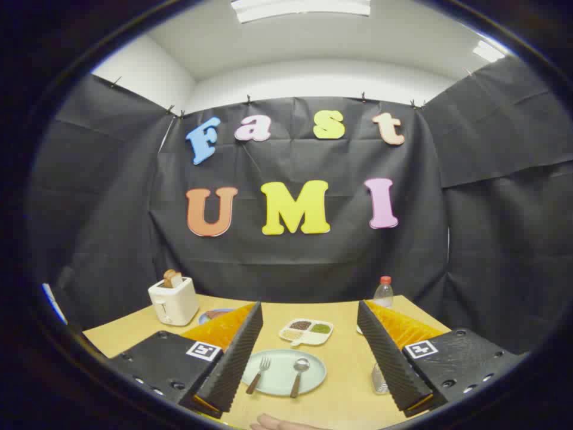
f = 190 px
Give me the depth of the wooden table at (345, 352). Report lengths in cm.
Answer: 38.3cm
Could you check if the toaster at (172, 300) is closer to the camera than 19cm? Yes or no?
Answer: no
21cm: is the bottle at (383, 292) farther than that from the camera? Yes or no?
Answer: yes
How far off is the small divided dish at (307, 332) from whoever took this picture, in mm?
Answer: 516mm
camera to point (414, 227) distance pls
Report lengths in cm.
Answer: 90.7cm
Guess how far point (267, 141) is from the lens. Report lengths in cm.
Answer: 105.1cm
